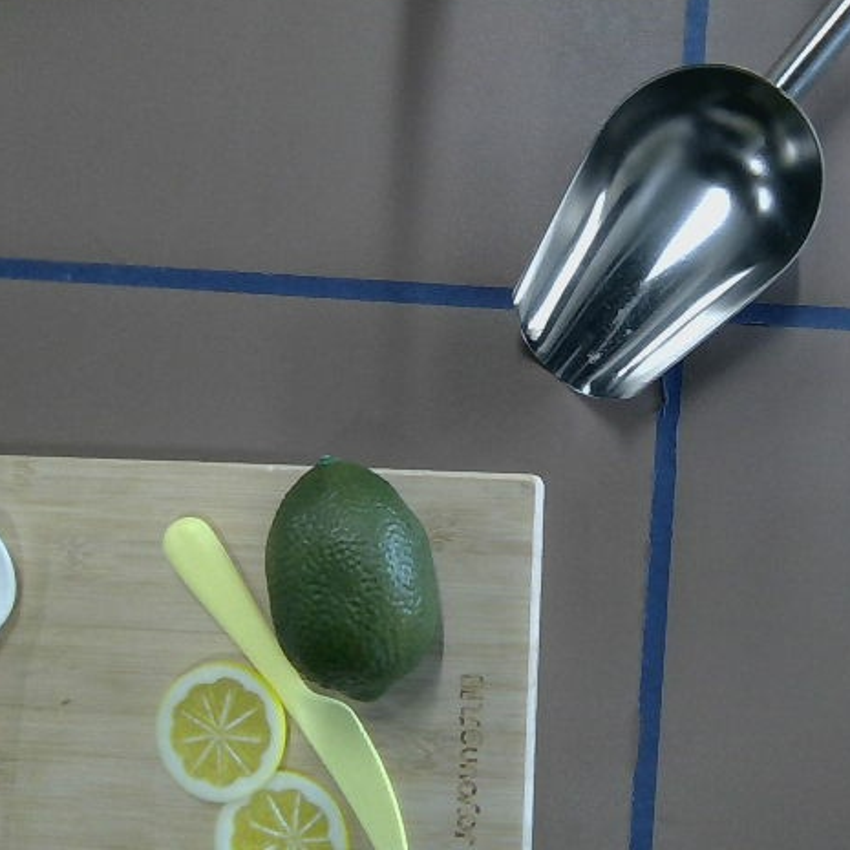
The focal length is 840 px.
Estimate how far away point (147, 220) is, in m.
0.404
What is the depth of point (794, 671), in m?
0.370
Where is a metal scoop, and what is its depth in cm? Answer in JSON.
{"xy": [690, 201], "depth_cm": 36.2}
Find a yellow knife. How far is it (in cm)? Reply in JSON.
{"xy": [194, 549], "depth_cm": 36.8}
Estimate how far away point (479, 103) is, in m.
0.399
